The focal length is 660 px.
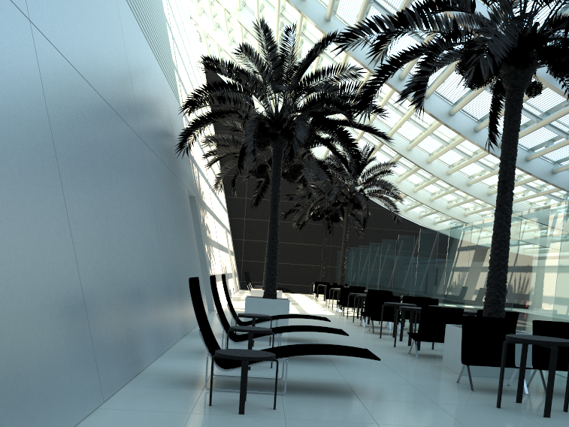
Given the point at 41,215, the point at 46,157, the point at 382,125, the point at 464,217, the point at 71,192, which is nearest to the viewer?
the point at 41,215

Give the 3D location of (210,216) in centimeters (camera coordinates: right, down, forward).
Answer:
(-266, 15, 2421)

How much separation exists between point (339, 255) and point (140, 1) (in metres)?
24.7

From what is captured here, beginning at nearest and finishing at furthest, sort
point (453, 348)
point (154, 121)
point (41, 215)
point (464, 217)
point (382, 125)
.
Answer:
point (41, 215) < point (453, 348) < point (154, 121) < point (382, 125) < point (464, 217)

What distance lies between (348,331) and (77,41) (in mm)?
9254

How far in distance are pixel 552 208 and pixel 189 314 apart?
6.89 m

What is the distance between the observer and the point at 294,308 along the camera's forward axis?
75.5 ft

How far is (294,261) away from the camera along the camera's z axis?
3983 centimetres

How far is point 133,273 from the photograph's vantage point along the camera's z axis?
818 cm

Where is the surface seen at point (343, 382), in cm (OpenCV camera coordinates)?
(72, 201, 769)

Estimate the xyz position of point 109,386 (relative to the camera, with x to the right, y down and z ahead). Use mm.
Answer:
(-1647, 1602, 5984)

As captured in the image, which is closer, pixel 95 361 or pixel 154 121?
pixel 95 361

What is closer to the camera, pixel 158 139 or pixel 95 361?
pixel 95 361

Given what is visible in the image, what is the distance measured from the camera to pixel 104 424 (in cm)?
493

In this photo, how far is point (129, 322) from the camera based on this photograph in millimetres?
7410

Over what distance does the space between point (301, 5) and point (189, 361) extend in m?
15.6

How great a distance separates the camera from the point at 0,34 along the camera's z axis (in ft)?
16.8

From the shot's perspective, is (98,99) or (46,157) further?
(98,99)

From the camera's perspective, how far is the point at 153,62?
1471 centimetres

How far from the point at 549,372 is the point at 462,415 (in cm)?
100

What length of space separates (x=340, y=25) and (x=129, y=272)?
15.6 metres

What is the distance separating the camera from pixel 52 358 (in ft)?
15.3

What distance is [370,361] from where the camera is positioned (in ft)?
32.3
